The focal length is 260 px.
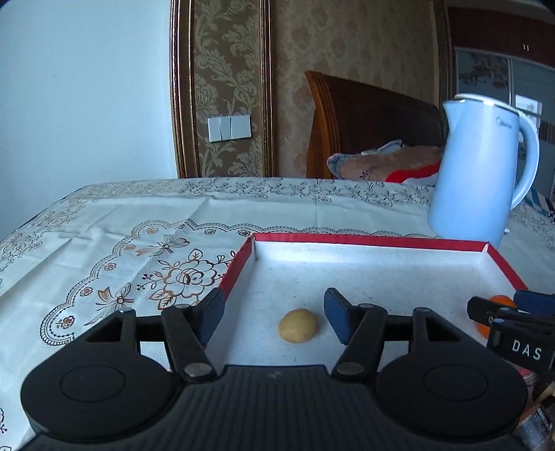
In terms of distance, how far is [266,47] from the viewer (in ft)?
2.819

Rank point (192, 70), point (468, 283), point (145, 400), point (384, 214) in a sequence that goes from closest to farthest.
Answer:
point (145, 400)
point (468, 283)
point (384, 214)
point (192, 70)

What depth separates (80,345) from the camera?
5.7 cm

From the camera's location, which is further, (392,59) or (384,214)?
(392,59)

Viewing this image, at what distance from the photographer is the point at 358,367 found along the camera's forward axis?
0.060 m

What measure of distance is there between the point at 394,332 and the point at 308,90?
126.4cm

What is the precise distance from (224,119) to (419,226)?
0.768 meters

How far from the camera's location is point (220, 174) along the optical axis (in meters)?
0.970

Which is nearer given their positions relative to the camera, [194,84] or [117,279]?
[117,279]

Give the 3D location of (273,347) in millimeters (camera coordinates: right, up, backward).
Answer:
(-1, -95, -197)

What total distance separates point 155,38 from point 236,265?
878mm

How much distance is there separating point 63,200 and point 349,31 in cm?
158.2

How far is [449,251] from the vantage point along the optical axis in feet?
0.889

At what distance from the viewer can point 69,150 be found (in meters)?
0.686

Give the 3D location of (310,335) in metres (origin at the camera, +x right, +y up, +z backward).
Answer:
(0.029, -0.084, -0.195)

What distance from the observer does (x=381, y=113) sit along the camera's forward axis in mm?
1357

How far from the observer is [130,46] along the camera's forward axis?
0.621 metres

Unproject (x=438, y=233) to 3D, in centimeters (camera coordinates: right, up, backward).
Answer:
(26.8, -0.5, -36.4)

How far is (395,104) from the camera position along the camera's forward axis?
145.9 cm

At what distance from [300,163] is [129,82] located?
2.845ft

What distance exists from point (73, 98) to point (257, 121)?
2.408 feet

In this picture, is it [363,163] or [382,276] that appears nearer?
[382,276]

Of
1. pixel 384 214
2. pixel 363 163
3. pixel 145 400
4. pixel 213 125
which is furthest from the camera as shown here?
pixel 363 163
